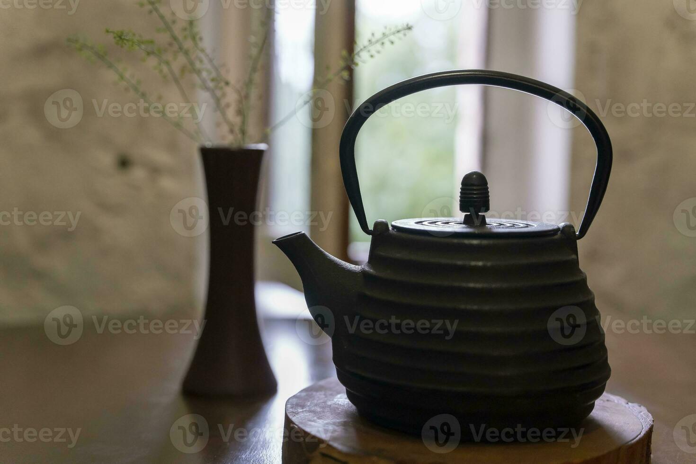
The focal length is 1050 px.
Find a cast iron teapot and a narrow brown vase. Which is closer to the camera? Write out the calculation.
Cast iron teapot: pixel (463, 298), depth ~ 54.8 cm
Narrow brown vase: pixel (231, 281), depth ~ 75.5 cm
Comparison: 54.8 < 75.5
Answer: cast iron teapot
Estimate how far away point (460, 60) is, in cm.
108.2
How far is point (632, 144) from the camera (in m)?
0.932
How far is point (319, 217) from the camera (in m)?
1.059
